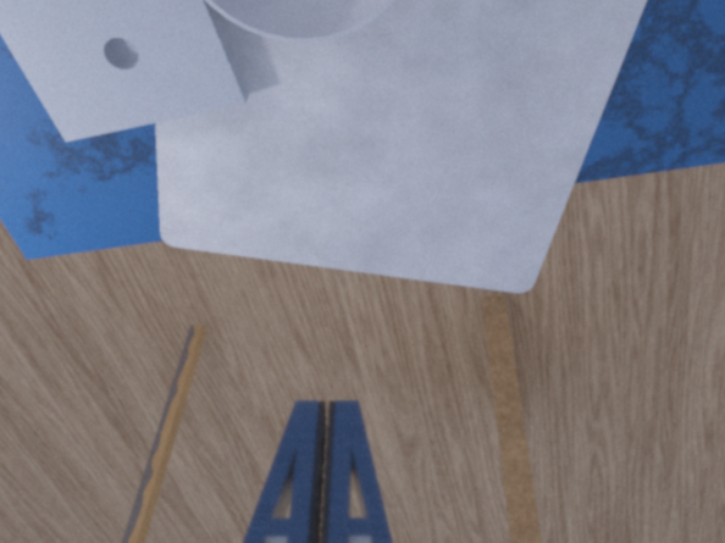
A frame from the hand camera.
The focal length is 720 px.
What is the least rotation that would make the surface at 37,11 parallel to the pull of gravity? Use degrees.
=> 90 degrees.
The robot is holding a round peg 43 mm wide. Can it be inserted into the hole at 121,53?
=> No.
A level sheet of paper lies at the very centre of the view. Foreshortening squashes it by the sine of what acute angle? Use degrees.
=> 47 degrees.
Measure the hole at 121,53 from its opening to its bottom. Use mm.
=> 10 mm.
